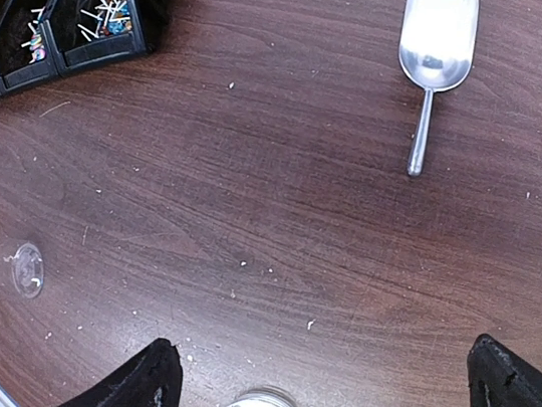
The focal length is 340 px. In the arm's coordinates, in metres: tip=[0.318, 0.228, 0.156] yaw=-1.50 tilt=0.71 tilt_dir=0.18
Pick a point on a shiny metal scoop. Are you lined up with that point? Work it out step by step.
Shiny metal scoop: at (443, 3)
Going straight down, the gripper lands at: (341, 313)
Gap right in the picture ≈ 0.089 m
Gap up in the picture ≈ 0.215 m
Picture right, in the arm's axes = (cos(yaw), sin(yaw)) = (cos(-1.50), sin(-1.50)) = (0.071, -0.997)
Picture up, in the arm's axes = (-sin(yaw), cos(yaw)) = (0.997, 0.071)
Move = gap right * picture right + gap up * picture up = 0.089 * (0.071, -0.997) + 0.215 * (0.997, 0.071) = (0.221, -0.073) m
Target = tip + move = (0.318, 0.228) + (0.221, -0.073) = (0.539, 0.155) m
Length of the move = sqrt(0.221^2 + (-0.073)^2) = 0.233 m
Lined up (within 0.02 m)? 0.233 >= 0.02, so no
